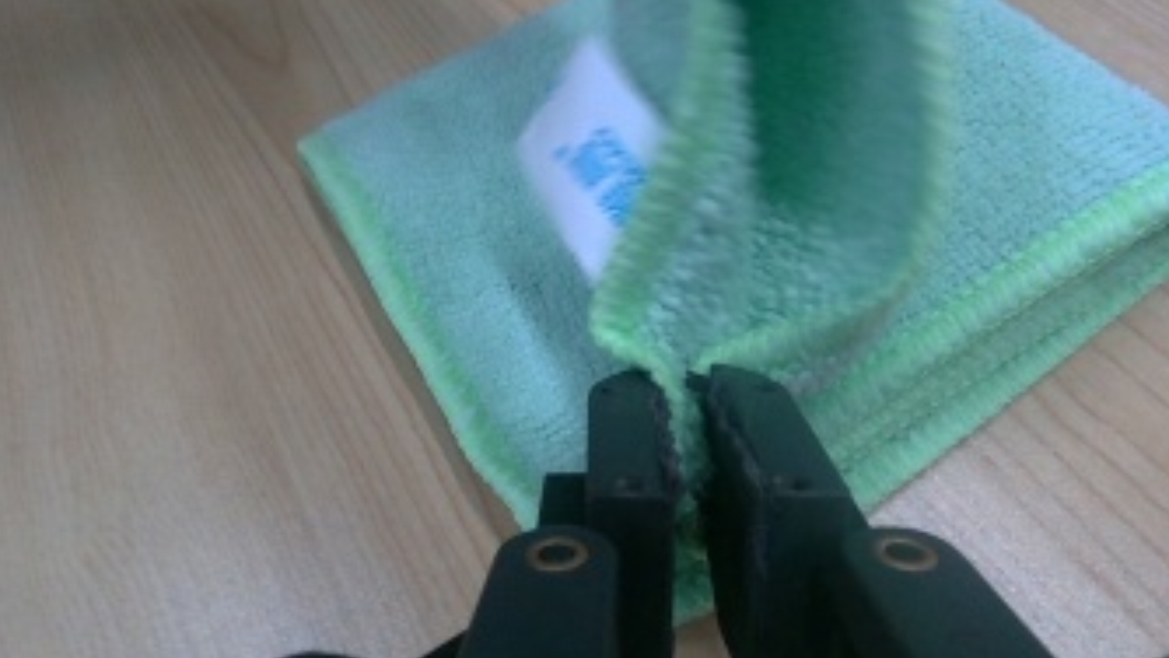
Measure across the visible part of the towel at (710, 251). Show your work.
Real size: about 12.4 cm
Edge pixels: (442, 403), (1070, 50)
Apparent size = sqrt((1070 - 442)^2 + (403 - 50)^2) = 720 px
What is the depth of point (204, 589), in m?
0.13
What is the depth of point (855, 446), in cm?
10.2
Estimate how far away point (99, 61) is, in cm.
20.6
